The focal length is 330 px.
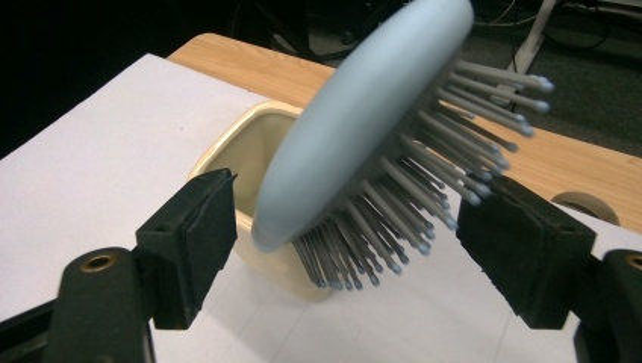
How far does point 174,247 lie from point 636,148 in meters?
1.446

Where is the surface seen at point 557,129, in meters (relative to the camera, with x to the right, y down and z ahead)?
(0.825, -0.181, 1.135)

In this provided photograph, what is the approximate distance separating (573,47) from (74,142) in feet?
5.731

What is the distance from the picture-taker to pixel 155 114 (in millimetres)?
388

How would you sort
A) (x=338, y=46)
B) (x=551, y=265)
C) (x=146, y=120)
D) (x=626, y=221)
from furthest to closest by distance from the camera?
(x=338, y=46)
(x=146, y=120)
(x=626, y=221)
(x=551, y=265)

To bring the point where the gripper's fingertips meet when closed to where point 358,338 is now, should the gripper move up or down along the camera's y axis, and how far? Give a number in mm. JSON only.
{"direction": "down", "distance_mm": 99}

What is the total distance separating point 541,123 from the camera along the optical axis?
1157 millimetres

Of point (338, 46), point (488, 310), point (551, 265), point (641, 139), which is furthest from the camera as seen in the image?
point (338, 46)

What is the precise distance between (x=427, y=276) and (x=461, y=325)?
3.8 centimetres

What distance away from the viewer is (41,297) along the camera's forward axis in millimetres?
268

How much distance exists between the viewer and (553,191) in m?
0.286

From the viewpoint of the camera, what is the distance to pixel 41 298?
0.878 feet

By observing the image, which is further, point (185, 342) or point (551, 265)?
point (185, 342)

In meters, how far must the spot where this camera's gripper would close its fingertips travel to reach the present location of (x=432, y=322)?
0.154

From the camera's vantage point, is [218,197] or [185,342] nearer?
[218,197]

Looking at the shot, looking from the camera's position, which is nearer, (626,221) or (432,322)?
(432,322)

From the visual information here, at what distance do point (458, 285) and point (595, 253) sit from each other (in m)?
0.101

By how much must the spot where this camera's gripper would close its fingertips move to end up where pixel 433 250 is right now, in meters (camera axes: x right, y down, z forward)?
(0.077, 0.046, 0.136)

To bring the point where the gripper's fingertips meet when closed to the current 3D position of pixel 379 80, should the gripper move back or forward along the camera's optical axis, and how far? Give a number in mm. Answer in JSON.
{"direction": "back", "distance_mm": 41}

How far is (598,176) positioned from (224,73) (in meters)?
0.436

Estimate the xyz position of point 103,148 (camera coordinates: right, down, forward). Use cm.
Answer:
(-24.1, -3.6, 36.4)

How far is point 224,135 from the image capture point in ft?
0.641

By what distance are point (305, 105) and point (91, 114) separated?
265 mm

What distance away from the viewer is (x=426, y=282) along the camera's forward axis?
0.774 ft

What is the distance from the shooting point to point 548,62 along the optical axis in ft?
4.364

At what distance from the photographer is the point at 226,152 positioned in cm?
19.8

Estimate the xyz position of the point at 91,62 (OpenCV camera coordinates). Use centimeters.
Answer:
(-68.1, -35.3, 97.2)
